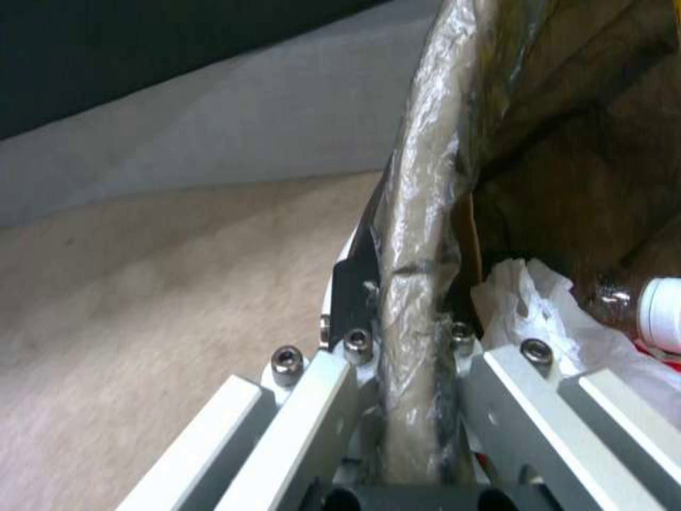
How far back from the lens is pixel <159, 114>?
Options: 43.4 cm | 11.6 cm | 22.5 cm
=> 43.4 cm
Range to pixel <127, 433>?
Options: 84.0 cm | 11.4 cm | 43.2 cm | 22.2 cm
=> 43.2 cm
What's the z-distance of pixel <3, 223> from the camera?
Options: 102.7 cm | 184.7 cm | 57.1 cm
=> 57.1 cm
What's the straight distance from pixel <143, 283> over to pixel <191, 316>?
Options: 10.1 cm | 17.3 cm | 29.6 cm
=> 10.1 cm
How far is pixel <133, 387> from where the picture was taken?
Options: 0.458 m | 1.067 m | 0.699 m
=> 0.458 m
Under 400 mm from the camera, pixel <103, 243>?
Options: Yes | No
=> No
